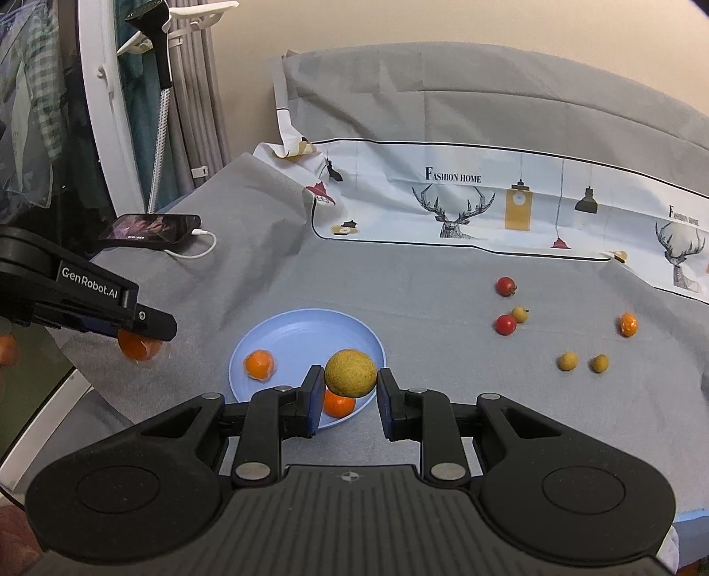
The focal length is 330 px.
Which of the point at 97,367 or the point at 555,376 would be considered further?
the point at 555,376

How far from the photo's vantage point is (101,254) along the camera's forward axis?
34.9 centimetres

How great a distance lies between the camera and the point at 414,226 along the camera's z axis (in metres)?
0.71

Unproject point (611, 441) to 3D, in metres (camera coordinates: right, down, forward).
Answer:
(0.319, 0.176, 0.286)

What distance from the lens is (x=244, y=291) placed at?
18.93 inches

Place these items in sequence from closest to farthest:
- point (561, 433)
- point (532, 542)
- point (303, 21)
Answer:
point (532, 542)
point (561, 433)
point (303, 21)

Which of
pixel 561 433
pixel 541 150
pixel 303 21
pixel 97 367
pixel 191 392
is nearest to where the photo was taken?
pixel 561 433

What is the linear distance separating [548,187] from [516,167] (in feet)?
0.27

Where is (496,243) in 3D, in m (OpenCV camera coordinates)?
(0.294, -0.112, 0.630)

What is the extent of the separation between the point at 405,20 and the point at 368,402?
89.0 cm

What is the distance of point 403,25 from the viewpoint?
0.64m

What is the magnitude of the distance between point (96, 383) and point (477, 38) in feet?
3.29

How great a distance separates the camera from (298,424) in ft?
0.30

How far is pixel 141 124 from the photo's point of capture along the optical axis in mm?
758

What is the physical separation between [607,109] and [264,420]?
0.81m

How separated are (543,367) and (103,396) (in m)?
0.54

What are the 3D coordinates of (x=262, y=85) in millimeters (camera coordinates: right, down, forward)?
(-283, -669, 862)

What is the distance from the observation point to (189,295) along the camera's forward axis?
398 mm

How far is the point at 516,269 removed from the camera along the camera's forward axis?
56.4cm

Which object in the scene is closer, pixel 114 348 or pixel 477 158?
pixel 114 348

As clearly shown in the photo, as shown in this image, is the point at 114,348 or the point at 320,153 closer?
the point at 114,348

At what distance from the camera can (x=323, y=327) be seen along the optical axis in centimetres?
46.6

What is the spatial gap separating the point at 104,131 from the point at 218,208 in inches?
31.13
